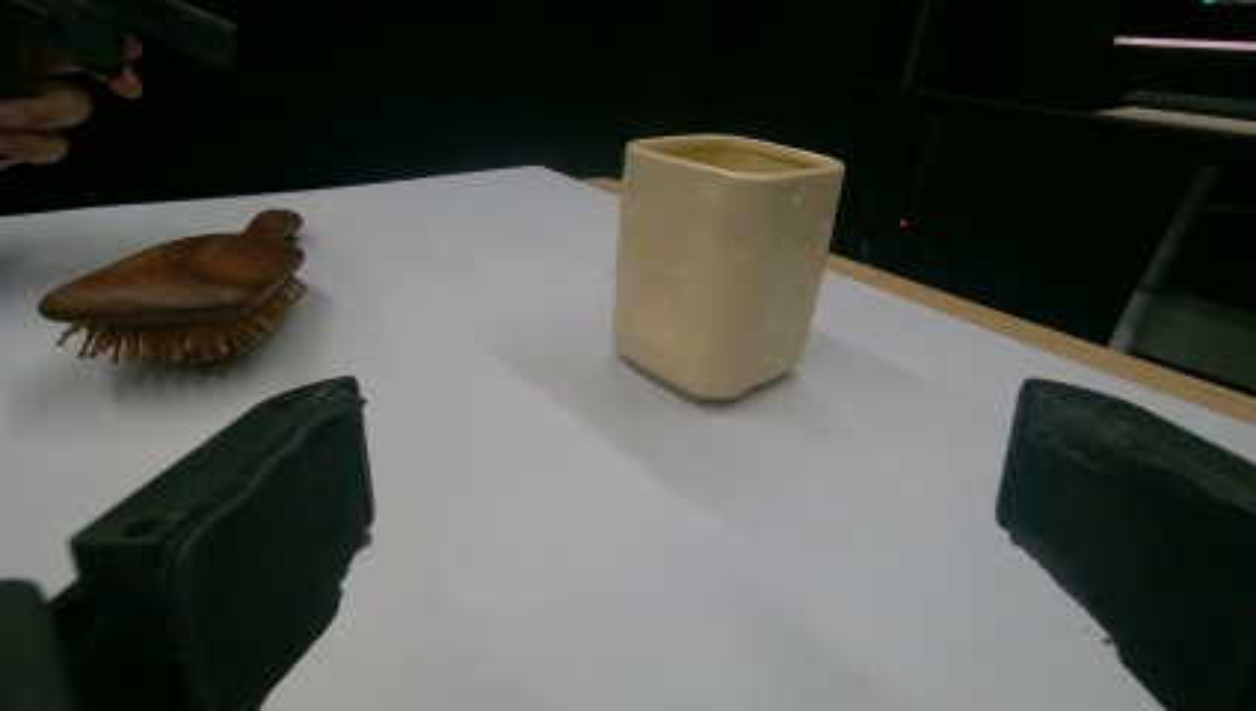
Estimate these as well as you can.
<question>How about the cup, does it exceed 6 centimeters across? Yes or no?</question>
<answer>Yes</answer>
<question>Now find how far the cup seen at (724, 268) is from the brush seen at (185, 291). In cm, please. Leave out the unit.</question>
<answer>23.0</answer>
